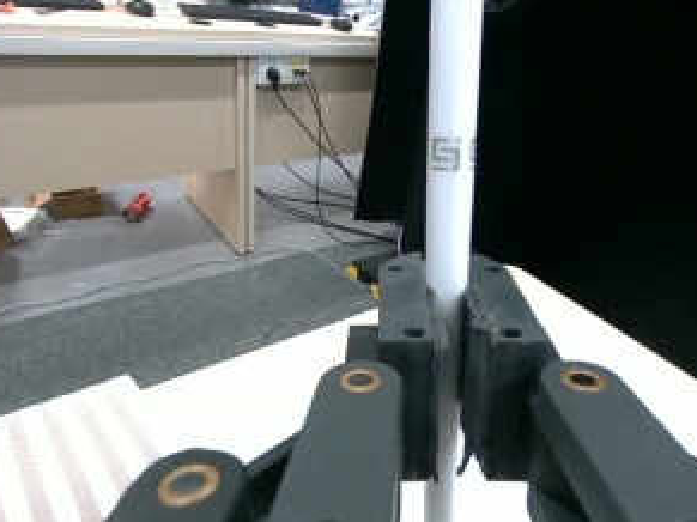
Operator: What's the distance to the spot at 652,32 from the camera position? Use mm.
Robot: Its depth is about 1030mm.
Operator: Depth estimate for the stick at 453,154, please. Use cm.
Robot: Estimated at 8.6cm.
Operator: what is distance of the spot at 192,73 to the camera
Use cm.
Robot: Its depth is about 149.3cm.
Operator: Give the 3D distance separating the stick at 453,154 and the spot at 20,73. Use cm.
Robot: About 148.8cm, straight-line.
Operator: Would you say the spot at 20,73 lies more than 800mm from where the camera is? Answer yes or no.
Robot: yes
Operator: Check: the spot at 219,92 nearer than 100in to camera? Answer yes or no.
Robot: yes
